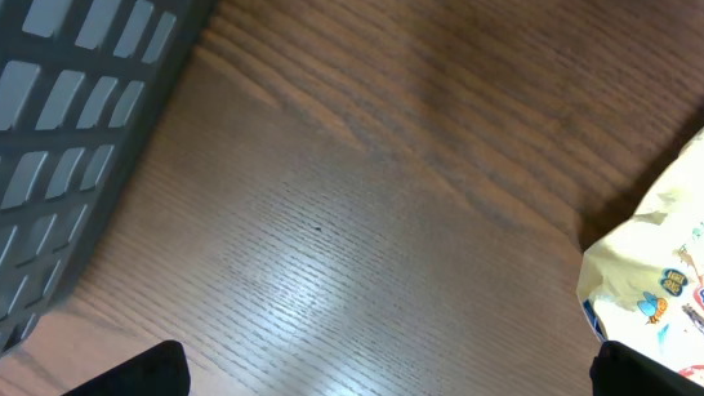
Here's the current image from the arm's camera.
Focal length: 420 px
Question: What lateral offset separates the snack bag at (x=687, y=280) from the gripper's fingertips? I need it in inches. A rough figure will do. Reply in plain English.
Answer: Lining my fingers up with the snack bag at (x=687, y=280) takes a sideways move of 6 inches right.

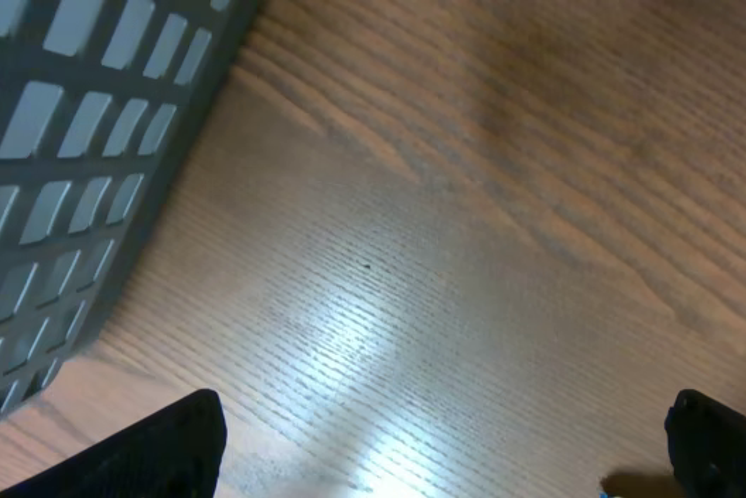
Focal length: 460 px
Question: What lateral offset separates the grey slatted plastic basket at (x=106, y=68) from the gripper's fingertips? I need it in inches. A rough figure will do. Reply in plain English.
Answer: Lining my fingers up with the grey slatted plastic basket at (x=106, y=68) takes a sideways move of 4 inches left.

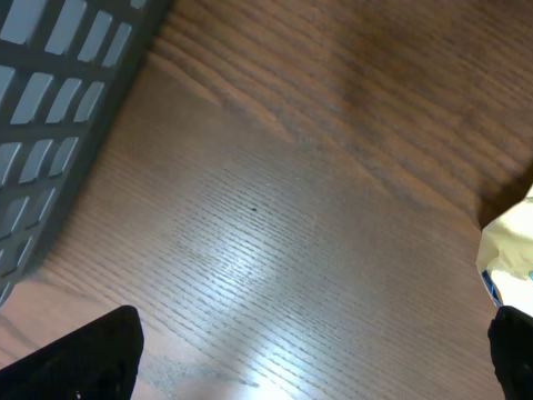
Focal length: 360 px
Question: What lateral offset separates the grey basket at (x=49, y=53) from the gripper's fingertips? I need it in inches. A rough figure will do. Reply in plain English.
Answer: Lining my fingers up with the grey basket at (x=49, y=53) takes a sideways move of 4 inches left.

